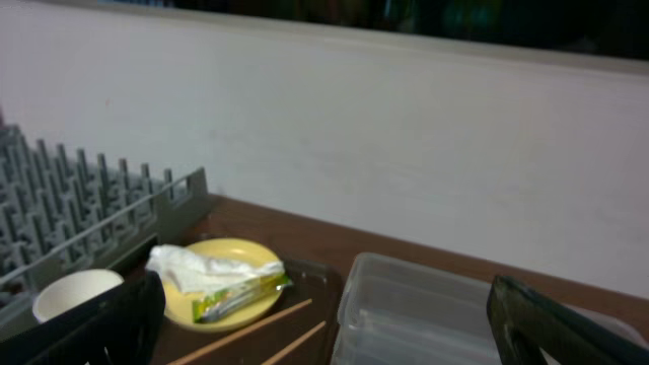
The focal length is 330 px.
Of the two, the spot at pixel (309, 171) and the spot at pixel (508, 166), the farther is the spot at pixel (309, 171).
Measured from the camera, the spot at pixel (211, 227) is 0.629 meters away.
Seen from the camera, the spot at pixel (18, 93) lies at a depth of 0.805 meters.
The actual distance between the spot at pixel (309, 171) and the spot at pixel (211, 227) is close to 0.218 meters.
